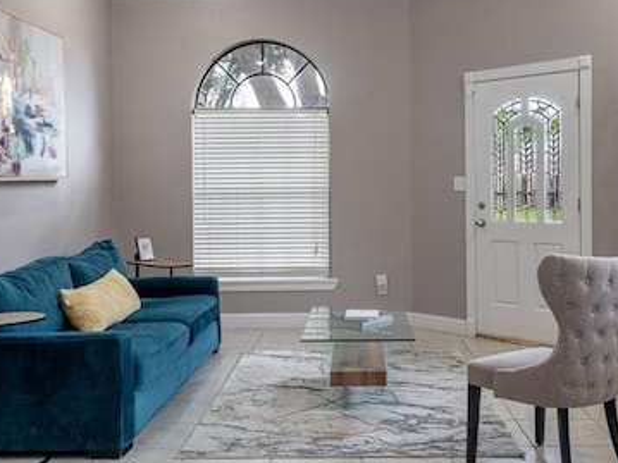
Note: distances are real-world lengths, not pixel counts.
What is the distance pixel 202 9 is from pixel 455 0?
2.18 metres

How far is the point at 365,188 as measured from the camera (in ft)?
20.3

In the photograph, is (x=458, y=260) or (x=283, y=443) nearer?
(x=283, y=443)

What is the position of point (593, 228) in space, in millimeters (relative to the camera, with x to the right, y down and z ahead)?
(1969, -22, 4846)

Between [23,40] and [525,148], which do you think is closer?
[23,40]

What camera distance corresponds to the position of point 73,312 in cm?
404

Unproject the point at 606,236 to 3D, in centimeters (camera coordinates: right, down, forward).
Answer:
(204, 4, 478)

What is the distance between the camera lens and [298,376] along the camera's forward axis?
473cm

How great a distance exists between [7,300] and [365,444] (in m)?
1.83

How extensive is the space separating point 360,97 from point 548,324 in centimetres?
244

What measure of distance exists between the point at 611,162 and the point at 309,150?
2579mm

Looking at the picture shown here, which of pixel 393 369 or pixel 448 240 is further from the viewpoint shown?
pixel 448 240

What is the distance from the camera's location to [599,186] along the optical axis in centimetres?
479

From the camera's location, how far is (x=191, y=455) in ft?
11.3

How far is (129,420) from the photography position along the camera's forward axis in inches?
135

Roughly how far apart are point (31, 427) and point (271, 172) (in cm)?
337

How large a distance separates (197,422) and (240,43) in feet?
11.5

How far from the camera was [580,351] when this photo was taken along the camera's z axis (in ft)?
9.05

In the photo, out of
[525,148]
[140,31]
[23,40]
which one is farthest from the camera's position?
[140,31]

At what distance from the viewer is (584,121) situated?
4830mm

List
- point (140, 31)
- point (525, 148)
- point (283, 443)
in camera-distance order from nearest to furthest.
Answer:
point (283, 443) < point (525, 148) < point (140, 31)

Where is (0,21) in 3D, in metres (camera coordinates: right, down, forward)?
(-1.75, -1.20, 4.13)

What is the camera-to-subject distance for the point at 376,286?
245 inches
